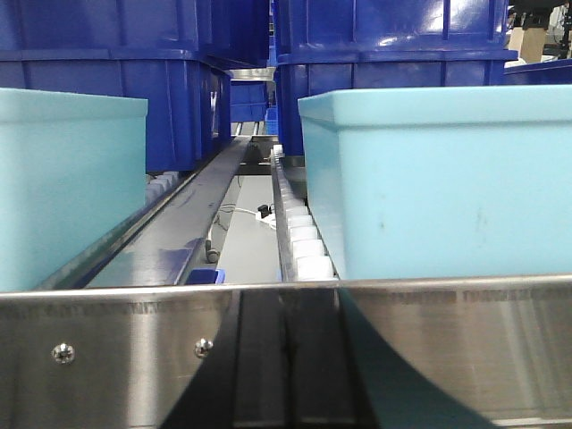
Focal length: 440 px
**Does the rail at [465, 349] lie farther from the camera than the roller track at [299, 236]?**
No

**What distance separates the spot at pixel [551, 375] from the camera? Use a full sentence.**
The spot at pixel [551, 375] sits 0.222m from the camera.

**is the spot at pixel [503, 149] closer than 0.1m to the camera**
No

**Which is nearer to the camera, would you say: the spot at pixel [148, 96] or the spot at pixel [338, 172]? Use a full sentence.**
Between the spot at pixel [148, 96] and the spot at pixel [338, 172], the one more in the foreground is the spot at pixel [338, 172].

